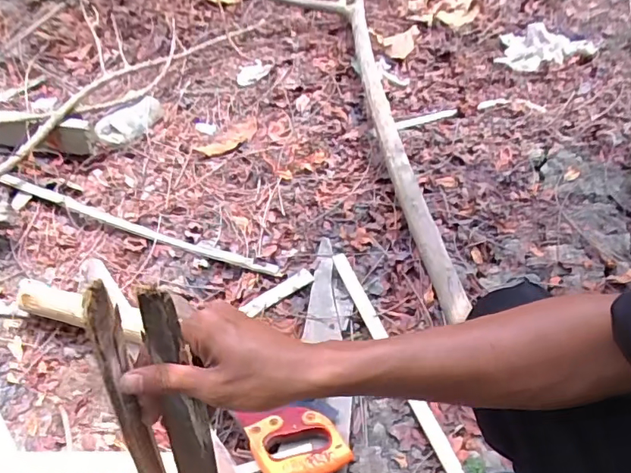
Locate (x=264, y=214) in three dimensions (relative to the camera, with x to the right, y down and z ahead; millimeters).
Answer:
(-110, -42, 1128)

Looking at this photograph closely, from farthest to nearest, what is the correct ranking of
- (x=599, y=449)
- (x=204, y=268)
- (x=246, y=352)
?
(x=204, y=268)
(x=599, y=449)
(x=246, y=352)

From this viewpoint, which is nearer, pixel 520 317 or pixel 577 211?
pixel 520 317

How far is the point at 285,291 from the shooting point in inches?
36.70

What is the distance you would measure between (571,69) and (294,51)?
835mm

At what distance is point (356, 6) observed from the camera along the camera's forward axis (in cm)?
164.1

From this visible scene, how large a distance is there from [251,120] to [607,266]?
0.945m

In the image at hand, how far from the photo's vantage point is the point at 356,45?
1.588 metres

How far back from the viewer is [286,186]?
1.181 metres

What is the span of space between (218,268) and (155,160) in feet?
1.477

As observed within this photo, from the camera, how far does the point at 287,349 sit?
334 millimetres

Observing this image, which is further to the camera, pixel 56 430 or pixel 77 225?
pixel 77 225

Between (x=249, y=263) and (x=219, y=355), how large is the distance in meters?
0.694

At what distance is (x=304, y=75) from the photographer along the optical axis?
1.567 m

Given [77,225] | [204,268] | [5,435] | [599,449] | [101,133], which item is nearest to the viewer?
[599,449]

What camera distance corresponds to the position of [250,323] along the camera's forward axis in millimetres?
340

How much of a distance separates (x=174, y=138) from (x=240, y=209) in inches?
14.84

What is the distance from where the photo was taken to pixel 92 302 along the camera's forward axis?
1.005 feet

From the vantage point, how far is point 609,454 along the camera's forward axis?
411 millimetres

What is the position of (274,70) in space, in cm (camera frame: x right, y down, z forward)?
(-12.2, -49.3, 162.8)

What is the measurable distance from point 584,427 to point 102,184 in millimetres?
1213

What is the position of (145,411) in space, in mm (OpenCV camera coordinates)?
(-120, 125, 351)

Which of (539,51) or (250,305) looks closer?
(250,305)
